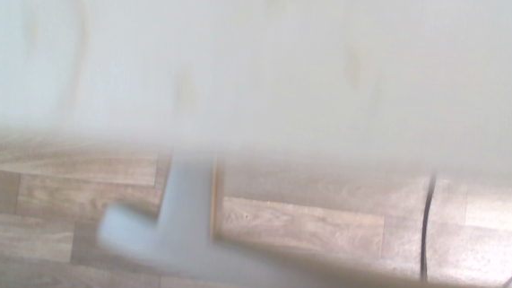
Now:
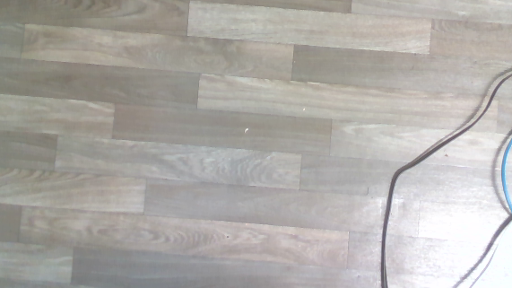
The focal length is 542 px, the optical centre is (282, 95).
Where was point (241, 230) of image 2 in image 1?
[262, 209]
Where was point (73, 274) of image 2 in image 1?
[73, 253]
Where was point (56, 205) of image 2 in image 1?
[59, 174]
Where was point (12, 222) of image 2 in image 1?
[9, 192]
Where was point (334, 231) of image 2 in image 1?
[367, 214]
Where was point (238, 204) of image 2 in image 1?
[259, 180]
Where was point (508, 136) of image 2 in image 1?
out of view
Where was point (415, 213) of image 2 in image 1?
[462, 198]
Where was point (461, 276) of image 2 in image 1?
out of view
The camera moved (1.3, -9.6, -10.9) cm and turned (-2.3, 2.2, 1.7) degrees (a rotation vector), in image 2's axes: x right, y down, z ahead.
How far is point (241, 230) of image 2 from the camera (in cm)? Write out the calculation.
Same point in image 1: (262, 209)
Lens distortion: small
With the camera's turn undone = (262, 209) rotated by (2.3, -2.2, -1.7) degrees = (244, 188)
Shift in y = 188 - 230 = -42 px
Pixels from centre = 188 - 95 = 93 px
Depth = (focal length · move down - pixels from centre · move ahead) / shift = (542 · (-9.6) - 93 · (-10.9)) / (-42) = (-5203.2 - (-1013.7)) / (-42) = -4189.5 / (-42) = 99.8 cm
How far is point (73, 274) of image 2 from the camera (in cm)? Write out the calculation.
Same point in image 1: (73, 253)
Lens distortion: small
With the camera's turn undone = (73, 253) rotated by (2.3, -2.2, -1.7) degrees = (56, 238)
Shift in y = 238 - 274 = -36 px
Pixels from centre = 238 - 95 = 143 px
Depth = (focal length · move down - pixels from centre · move ahead) / shift = (542 · (-9.6) - 143 · (-10.9)) / (-36) = (-5203.2 - (-1558.7)) / (-36) = -3644.5 / (-36) = 101.2 cm
